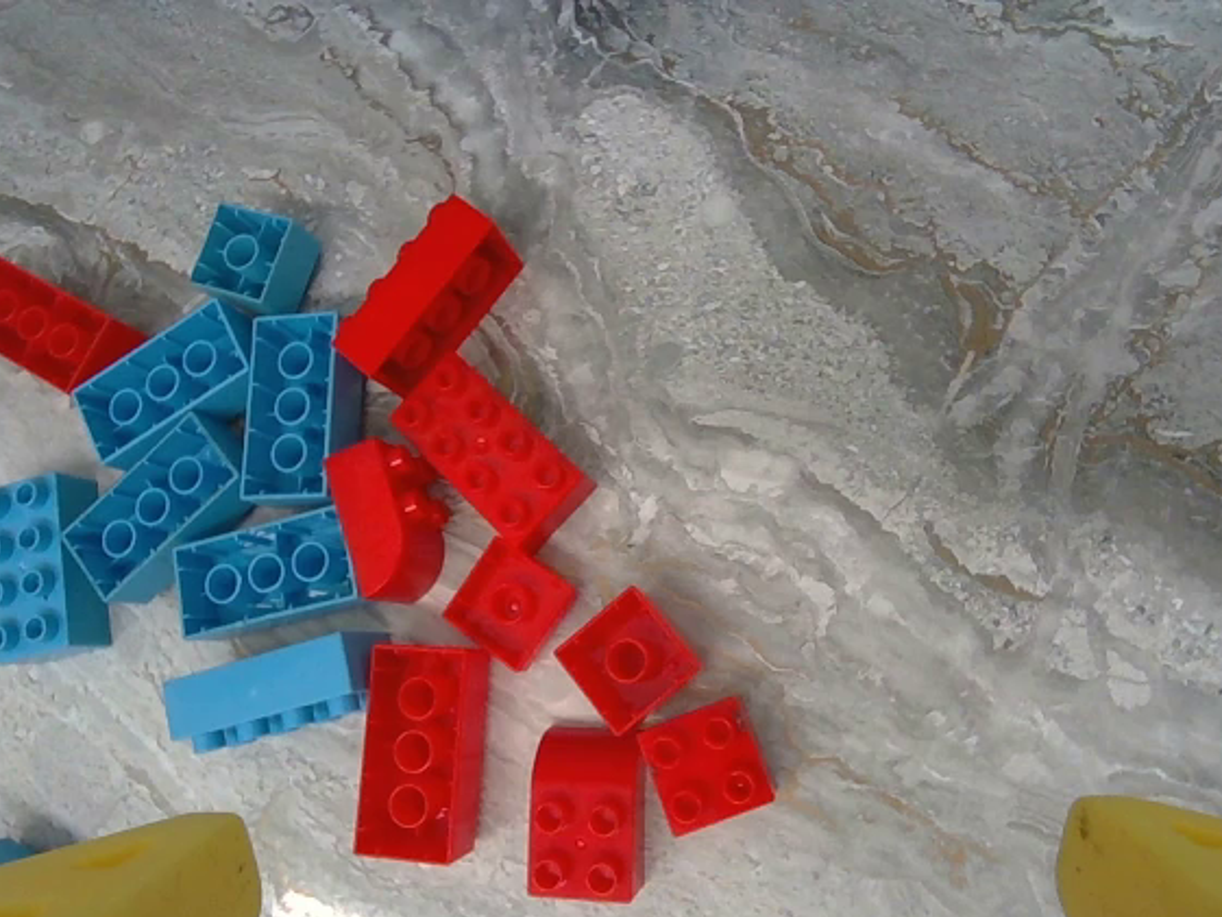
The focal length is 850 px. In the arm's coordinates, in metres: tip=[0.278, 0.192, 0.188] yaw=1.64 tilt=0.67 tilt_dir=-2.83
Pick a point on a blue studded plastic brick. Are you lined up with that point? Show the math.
Blue studded plastic brick: at (303, 390)
Where the gripper would land, going straight down: (760, 753)
Error right in the picture ≈ -0.144 m
Error up in the picture ≈ 0.118 m
Picture right, in the arm's axes = (cos(yaw), sin(yaw)) = (cos(1.64), sin(1.64)) = (-0.069, 0.998)
Picture up, in the arm's axes = (-sin(yaw), cos(yaw)) = (-0.998, -0.069)
Move = error right · picture right + error up · picture up = -0.144 · (-0.069, 0.998) + 0.118 · (-0.998, -0.069) = (-0.108, -0.152) m
Goal = tip + move = (0.278, 0.192) + (-0.108, -0.152) = (0.170, 0.040) m
Length of the move = √((-0.108)² + (-0.152)²) = 0.186 m
Lined up (within 0.02 m)? 0.186 ≥ 0.02, so no
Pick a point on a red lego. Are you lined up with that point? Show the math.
Red lego: at (62, 338)
Where the gripper would land, going straight down: (760, 753)
Error right in the picture ≈ -0.246 m
Error up in the picture ≈ 0.149 m
Picture right, in the arm's axes = (cos(yaw), sin(yaw)) = (cos(1.64), sin(1.64)) = (-0.069, 0.998)
Picture up, in the arm's axes = (-sin(yaw), cos(yaw)) = (-0.998, -0.069)
Move = error right · picture right + error up · picture up = -0.246 · (-0.069, 0.998) + 0.149 · (-0.998, -0.069) = (-0.132, -0.256) m
Goal = tip + move = (0.278, 0.192) + (-0.132, -0.256) = (0.146, -0.064) m
Length of the move = √((-0.132)² + (-0.256)²) = 0.288 m
Lined up (within 0.02 m)? 0.288 ≥ 0.02, so no
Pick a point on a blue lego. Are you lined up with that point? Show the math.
Blue lego: at (46, 615)
Where the gripper would land, going straight down: (760, 753)
Error right in the picture ≈ -0.242 m
Error up in the picture ≈ 0.048 m
Picture right, in the arm's axes = (cos(yaw), sin(yaw)) = (cos(1.64), sin(1.64)) = (-0.069, 0.998)
Picture up, in the arm's axes = (-sin(yaw), cos(yaw)) = (-0.998, -0.069)
Move = error right · picture right + error up · picture up = -0.242 · (-0.069, 0.998) + 0.048 · (-0.998, -0.069) = (-0.031, -0.245) m
Goal = tip + move = (0.278, 0.192) + (-0.031, -0.245) = (0.247, -0.053) m
Length of the move = √((-0.031)² + (-0.245)²) = 0.247 m
Lined up (within 0.02 m)? 0.247 ≥ 0.02, so no
